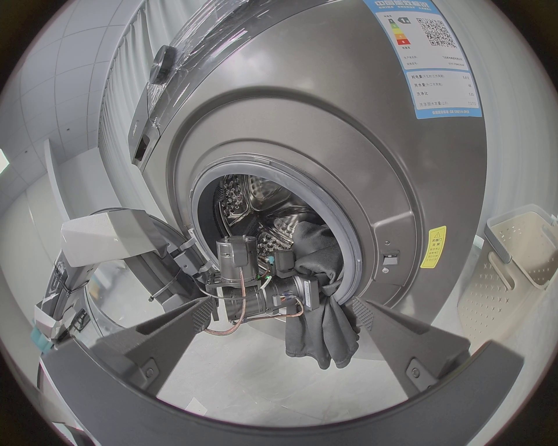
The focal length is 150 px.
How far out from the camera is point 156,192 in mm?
304

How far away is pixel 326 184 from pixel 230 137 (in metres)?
0.12

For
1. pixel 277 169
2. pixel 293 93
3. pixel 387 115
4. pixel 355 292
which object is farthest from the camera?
pixel 355 292

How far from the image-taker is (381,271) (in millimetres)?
160

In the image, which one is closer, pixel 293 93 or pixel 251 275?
pixel 293 93

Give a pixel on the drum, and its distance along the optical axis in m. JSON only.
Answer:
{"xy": [250, 197], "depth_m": 0.594}

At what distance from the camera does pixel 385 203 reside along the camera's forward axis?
4.79 inches

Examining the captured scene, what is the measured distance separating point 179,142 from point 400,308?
0.42m

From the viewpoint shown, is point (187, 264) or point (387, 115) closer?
point (387, 115)

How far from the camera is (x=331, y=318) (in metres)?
0.23

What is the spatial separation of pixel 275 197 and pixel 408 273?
0.45m

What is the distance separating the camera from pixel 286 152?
141 millimetres

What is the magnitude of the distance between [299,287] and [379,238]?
14.9 centimetres

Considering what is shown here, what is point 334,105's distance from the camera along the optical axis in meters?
0.10

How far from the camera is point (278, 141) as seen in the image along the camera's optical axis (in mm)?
137

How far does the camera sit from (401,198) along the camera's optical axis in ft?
0.36

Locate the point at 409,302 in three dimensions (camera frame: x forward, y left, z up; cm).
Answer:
(15.6, -18.4, -11.4)

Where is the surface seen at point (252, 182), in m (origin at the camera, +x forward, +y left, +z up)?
(0.554, 0.100, 0.151)
